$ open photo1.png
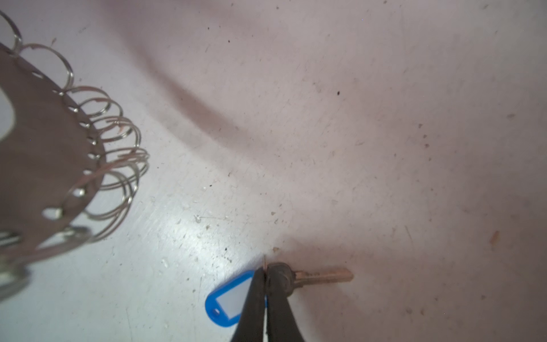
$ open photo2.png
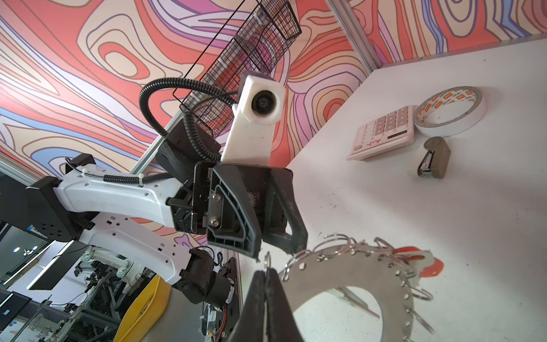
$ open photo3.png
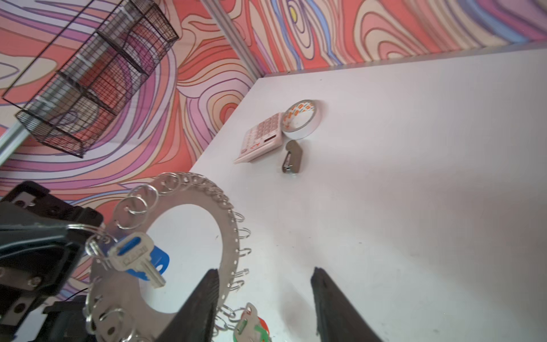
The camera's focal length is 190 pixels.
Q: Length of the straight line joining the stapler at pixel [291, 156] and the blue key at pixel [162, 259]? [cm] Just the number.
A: 27.6
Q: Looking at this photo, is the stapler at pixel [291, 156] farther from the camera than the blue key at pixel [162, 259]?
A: yes
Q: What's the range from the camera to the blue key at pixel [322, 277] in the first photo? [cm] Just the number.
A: 11.1
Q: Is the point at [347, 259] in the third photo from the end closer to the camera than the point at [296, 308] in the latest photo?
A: yes
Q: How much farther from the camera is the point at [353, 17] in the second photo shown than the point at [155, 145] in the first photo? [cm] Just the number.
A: 46.3
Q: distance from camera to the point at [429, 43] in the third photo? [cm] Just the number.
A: 34.8
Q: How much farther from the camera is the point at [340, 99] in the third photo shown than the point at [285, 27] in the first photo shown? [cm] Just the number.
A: 27.9
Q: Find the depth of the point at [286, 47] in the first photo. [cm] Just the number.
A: 13.3
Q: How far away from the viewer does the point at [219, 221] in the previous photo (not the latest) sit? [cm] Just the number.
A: 16.4
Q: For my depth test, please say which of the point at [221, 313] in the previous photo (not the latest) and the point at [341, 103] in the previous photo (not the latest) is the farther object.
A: point at [341, 103] in the previous photo (not the latest)
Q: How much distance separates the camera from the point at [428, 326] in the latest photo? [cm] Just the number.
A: 18.1
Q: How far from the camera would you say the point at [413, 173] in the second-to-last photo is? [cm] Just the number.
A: 31.9
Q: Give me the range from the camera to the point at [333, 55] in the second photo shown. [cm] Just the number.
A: 65.4
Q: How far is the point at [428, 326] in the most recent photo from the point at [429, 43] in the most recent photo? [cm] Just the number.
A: 41.9
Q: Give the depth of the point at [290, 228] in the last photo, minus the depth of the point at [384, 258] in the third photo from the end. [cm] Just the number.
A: 21.6
